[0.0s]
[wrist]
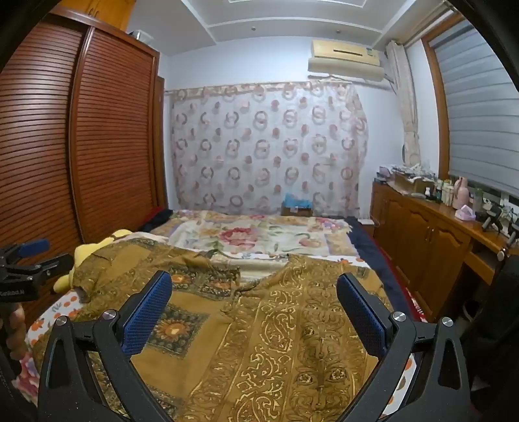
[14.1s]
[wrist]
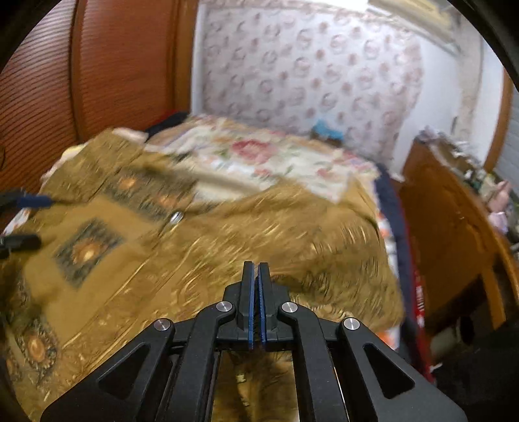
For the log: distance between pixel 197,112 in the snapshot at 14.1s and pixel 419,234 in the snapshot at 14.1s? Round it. Around 2.6 m.
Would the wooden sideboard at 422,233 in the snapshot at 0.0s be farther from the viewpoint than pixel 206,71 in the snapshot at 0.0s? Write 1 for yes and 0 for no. 0
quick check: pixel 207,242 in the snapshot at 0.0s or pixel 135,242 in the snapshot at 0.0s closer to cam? Pixel 135,242 in the snapshot at 0.0s.
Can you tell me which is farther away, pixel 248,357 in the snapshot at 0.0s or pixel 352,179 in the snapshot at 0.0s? Pixel 352,179 in the snapshot at 0.0s.
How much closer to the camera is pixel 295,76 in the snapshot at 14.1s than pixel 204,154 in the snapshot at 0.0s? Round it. 0.6 m.
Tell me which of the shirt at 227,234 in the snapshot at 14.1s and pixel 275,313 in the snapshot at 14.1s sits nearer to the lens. Pixel 275,313 in the snapshot at 14.1s.
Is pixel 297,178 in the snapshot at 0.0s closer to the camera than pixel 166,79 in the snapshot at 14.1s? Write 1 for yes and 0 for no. 0
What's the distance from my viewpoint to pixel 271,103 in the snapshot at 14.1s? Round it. Around 1.8 m.
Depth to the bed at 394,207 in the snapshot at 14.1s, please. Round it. Around 0.8 m.
